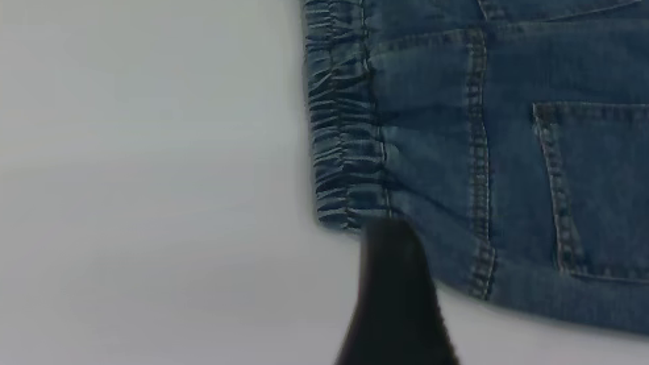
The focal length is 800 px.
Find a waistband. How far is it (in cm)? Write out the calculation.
Location: (341, 77)
Endpoints: (308, 76), (370, 70)
Span in the image = sqrt((370 - 308)^2 + (76 - 70)^2) = 62 px
Actual span: about 4.0 cm
Depth = focal length * actual span / span in the image = 800 * 4.0 / 62 = 51.6 cm
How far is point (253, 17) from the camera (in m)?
0.563
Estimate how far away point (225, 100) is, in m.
0.521
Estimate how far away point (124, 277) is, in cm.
45.1
